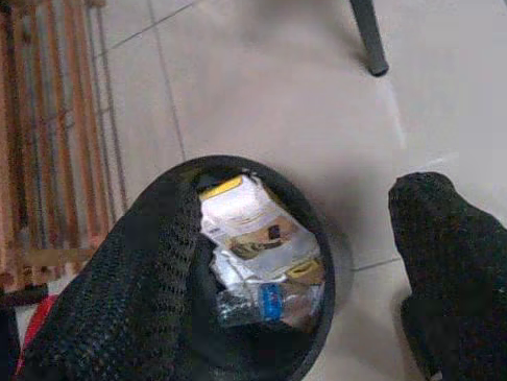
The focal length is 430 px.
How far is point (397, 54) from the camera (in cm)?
60.4
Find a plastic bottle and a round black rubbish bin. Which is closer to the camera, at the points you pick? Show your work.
Plastic bottle: at (248, 302), depth ≈ 55.2 cm
Round black rubbish bin: at (232, 370), depth ≈ 46.8 cm
Compare the depths: 46.8 < 55.2
Closer: round black rubbish bin
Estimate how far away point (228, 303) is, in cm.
56.1
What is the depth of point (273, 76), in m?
0.67
